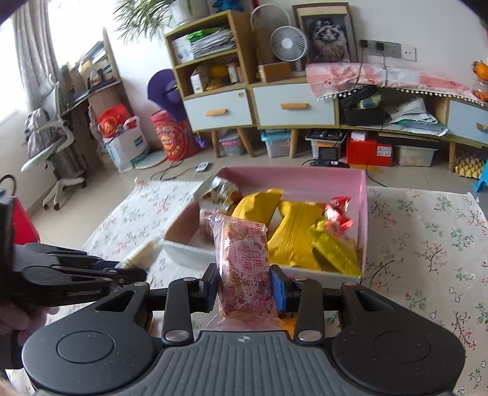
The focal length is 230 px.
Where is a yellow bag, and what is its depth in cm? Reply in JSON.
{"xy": [258, 206], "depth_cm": 29.3}
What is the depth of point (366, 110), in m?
0.788
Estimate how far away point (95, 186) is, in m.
1.570
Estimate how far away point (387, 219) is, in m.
0.288
